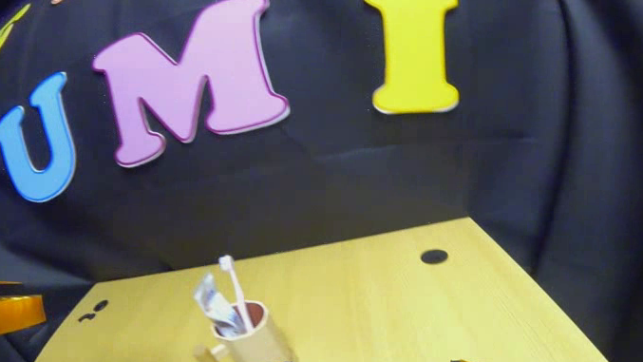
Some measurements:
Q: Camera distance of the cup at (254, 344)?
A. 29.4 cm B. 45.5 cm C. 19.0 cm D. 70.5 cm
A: A
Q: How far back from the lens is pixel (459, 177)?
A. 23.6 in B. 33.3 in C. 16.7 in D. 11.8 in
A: A
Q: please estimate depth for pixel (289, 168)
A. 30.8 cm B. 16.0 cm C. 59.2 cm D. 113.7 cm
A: C
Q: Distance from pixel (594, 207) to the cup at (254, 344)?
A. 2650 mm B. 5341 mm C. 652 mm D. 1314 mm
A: C
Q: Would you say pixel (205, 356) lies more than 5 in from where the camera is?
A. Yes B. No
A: A
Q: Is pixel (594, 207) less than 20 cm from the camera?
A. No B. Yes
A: A
